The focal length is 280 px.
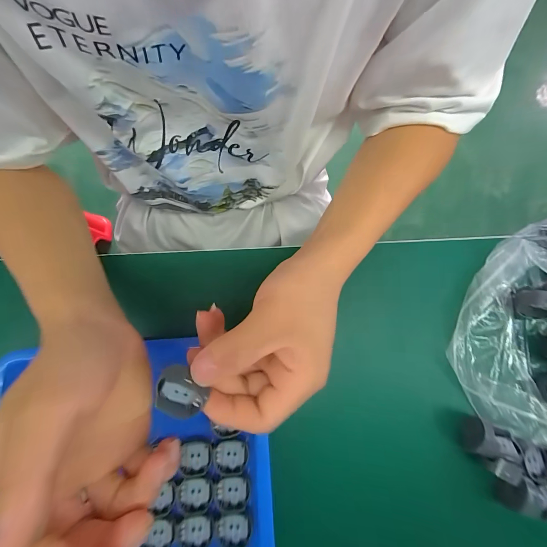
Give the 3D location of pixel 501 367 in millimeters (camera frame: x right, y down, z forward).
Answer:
(202, 83, 254)

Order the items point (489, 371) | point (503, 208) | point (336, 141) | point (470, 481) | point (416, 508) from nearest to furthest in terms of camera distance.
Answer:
point (489, 371) < point (336, 141) < point (470, 481) < point (416, 508) < point (503, 208)

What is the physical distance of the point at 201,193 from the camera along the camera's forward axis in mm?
310

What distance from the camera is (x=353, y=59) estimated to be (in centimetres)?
20.4

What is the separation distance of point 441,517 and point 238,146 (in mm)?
604

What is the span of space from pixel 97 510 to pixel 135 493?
0.085 feet

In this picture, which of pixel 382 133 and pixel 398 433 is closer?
pixel 382 133

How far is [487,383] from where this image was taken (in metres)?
0.253

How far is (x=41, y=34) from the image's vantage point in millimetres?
157

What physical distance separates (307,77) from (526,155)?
4.660 feet

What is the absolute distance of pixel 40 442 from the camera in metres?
0.120

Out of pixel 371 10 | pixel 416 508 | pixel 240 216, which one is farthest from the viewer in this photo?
pixel 416 508

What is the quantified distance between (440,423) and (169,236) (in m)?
0.517

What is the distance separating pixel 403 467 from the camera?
1.661 ft

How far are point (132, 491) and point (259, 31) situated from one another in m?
0.267

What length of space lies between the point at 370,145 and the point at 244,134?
12.3 cm

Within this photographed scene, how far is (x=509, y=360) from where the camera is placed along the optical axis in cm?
25.4

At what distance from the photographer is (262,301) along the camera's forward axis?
0.164 meters

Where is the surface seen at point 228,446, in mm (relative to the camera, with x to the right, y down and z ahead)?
(-38, 143, 234)

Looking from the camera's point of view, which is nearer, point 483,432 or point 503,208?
point 483,432

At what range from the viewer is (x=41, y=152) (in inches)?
9.45

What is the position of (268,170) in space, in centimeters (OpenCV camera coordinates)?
(-0.6, -10.7, 28.9)

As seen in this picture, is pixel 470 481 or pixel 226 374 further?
pixel 470 481
